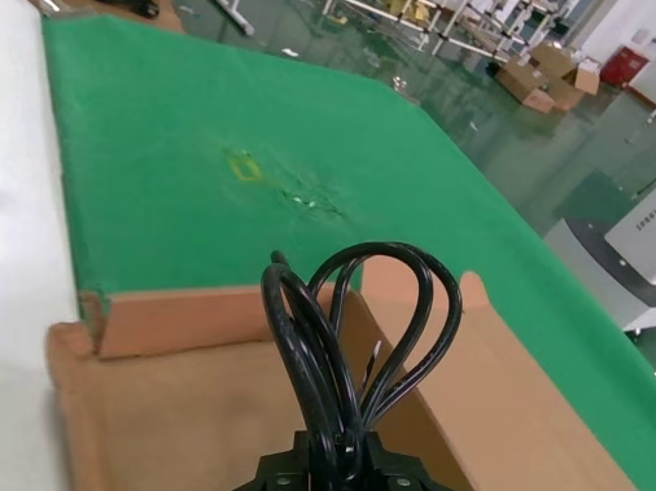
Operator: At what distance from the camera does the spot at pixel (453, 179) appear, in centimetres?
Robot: Around 73.6 centimetres.
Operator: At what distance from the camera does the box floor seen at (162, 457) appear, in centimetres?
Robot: Around 27.3 centimetres.
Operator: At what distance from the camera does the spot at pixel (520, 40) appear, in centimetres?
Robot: Around 490.9 centimetres.
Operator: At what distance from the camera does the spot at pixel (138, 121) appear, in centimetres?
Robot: Around 50.2 centimetres.
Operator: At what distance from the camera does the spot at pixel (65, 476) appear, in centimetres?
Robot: Around 25.1 centimetres.
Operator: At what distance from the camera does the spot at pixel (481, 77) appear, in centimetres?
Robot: Around 454.2 centimetres.
